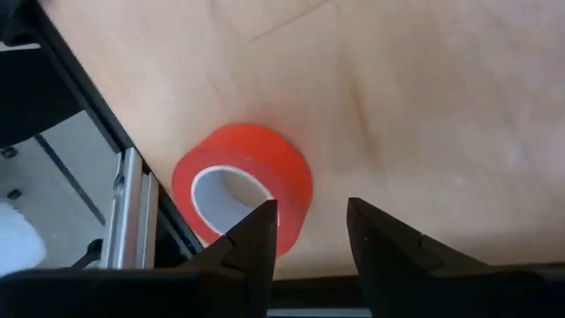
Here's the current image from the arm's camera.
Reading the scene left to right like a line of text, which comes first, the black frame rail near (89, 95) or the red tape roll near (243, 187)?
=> the black frame rail
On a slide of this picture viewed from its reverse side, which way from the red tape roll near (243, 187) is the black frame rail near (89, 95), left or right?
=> right
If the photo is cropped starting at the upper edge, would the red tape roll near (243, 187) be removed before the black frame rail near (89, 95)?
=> no
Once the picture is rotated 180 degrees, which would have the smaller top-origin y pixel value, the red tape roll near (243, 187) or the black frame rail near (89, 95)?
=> the red tape roll
